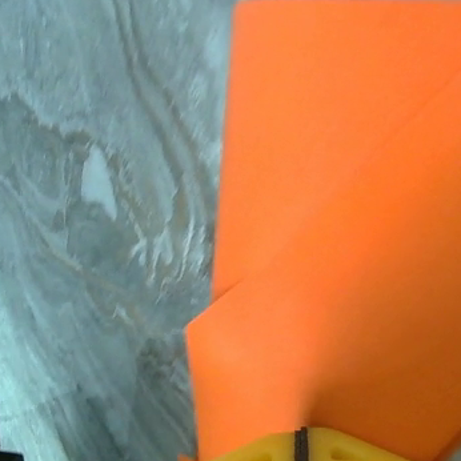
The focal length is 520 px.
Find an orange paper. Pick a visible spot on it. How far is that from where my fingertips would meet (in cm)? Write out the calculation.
Where the fingertips would meet: pixel (302, 457), depth ≈ 9.3 cm
Orange paper: pixel (447, 176), depth ≈ 6.7 cm
Ahead = object depth - fingertip depth = 6.7 - 9.3 = -2.6 cm
Right of the fingertips ≈ 1.8 cm
Down from the fingertips ≈ -4.6 cm
Distance = √(ahead² + right² + down²) = √((-2.6)² + 1.8² + (-4.6)²) = 5.6 cm
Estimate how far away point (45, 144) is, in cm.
16.7
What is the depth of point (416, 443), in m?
0.08
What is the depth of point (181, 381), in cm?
12.8
